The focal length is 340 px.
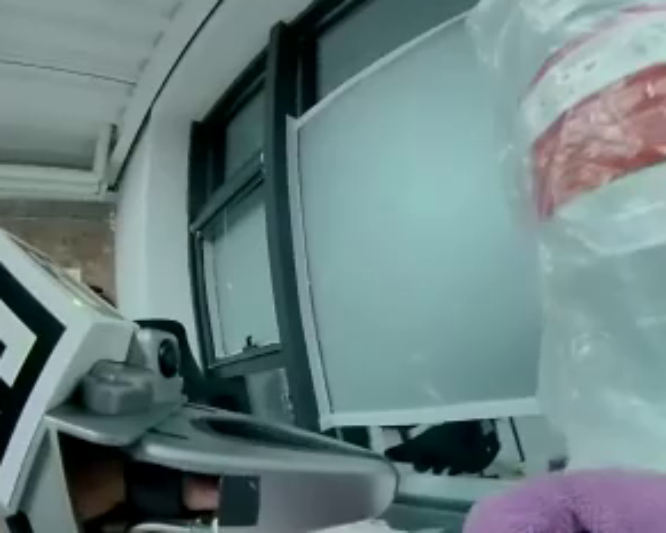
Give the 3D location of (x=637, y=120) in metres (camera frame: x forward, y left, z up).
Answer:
(0.127, -0.137, 0.084)

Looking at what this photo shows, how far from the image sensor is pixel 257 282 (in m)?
1.65

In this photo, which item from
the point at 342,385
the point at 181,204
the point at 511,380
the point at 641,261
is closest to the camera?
the point at 641,261

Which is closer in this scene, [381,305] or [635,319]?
[635,319]

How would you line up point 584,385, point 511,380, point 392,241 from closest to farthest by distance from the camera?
point 584,385 → point 511,380 → point 392,241

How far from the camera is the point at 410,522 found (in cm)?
90.4

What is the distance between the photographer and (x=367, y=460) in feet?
0.46

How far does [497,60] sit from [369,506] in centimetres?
29.6

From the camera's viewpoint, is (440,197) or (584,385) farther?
(440,197)

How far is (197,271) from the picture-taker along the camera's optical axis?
2.07 m

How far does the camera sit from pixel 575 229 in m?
0.16

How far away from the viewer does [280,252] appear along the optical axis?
1.39 meters

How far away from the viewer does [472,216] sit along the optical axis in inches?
34.84

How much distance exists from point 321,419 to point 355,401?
0.19 m

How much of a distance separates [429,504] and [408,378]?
0.49m

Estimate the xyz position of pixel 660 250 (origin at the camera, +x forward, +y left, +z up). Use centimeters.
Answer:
(11.3, -14.3, 1.7)

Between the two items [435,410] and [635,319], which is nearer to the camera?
[635,319]

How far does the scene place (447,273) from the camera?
0.93 meters

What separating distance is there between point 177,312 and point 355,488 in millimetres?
2053

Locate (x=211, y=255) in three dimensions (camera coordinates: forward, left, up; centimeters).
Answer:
(205.8, 66.1, 7.3)

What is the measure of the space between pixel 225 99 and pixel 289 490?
234.2cm

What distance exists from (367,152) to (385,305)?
521 millimetres

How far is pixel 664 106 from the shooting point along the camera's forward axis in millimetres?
115
